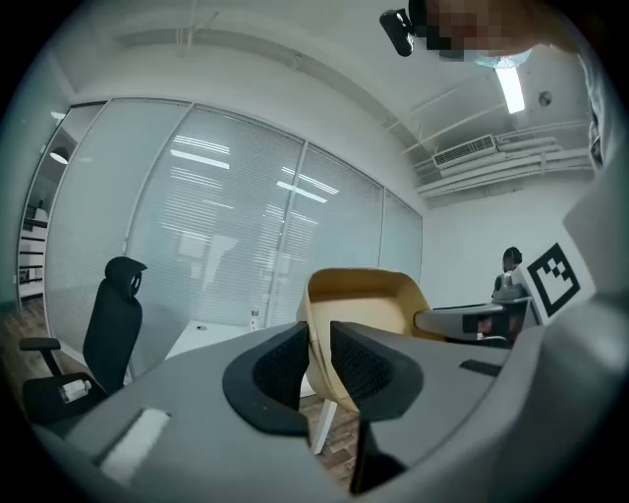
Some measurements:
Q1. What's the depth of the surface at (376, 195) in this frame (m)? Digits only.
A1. 1.621

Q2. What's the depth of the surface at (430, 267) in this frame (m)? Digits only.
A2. 1.978

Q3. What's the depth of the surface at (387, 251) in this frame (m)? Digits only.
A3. 1.652

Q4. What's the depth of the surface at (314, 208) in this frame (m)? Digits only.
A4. 1.224

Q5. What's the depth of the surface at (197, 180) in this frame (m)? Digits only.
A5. 0.802

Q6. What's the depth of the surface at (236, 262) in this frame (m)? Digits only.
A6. 0.931

